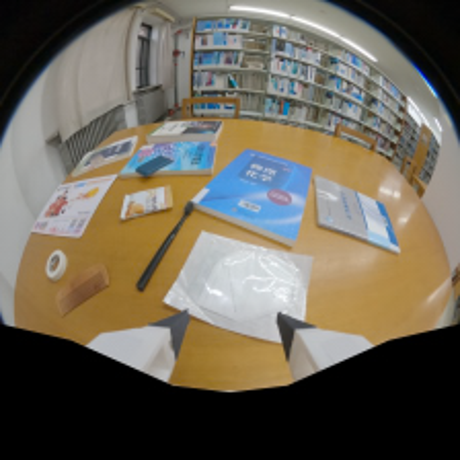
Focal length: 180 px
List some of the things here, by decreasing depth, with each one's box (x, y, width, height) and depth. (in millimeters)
1. wooden chair: [181, 97, 59, 22], 894 mm
2. wooden chair: [335, 123, 43, 29], 782 mm
3. blue book: [119, 142, 97, 37], 444 mm
4. blue book: [193, 150, 119, 96], 355 mm
5. clear plastic bag: [164, 232, 148, 111], 238 mm
6. black stick: [138, 201, 55, 91], 227 mm

